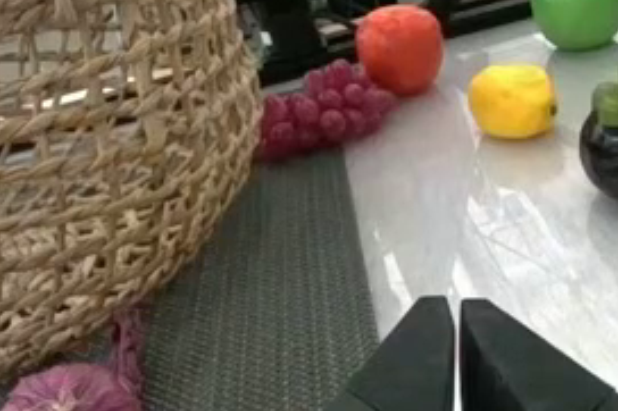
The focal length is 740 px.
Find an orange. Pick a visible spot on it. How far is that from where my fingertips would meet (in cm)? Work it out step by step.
Where the fingertips would meet: pixel (456, 328), depth ~ 11.0 cm
Orange: pixel (398, 32), depth ~ 51.0 cm
Ahead = object depth - fingertip depth = 51.0 - 11.0 = 40.0 cm
Right of the fingertips ~ -0.3 cm
Down from the fingertips ~ -13.5 cm
Distance = sqrt(ahead**2 + right**2 + down**2) = sqrt(40.0**2 + (-0.3)**2 + (-13.5)**2) = 42.2 cm
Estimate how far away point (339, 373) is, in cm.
28.0
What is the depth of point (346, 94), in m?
0.473
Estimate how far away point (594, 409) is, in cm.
7.0
